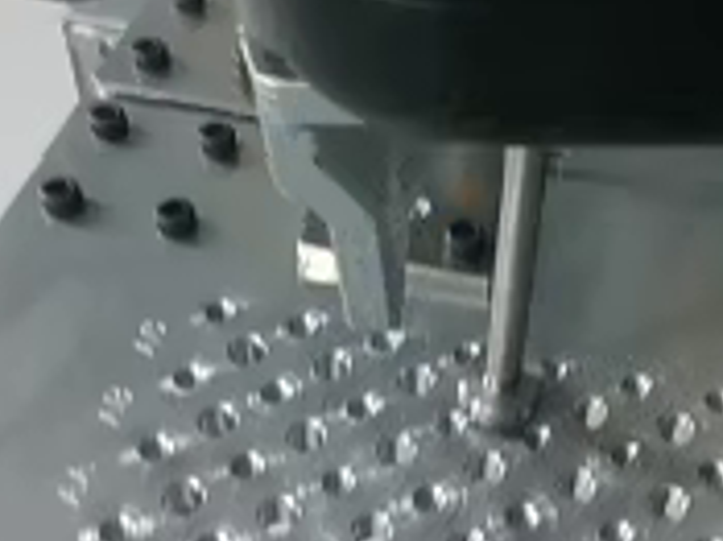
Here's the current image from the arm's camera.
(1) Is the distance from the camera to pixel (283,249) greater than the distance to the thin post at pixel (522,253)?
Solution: Yep
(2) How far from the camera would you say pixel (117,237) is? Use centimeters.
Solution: 32.4 centimeters
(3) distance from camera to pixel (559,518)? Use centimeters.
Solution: 26.5 centimeters
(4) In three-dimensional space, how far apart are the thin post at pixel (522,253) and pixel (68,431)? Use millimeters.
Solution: 108 millimeters
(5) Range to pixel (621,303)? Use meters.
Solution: 0.305 meters
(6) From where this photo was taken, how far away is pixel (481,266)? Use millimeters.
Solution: 310 millimeters
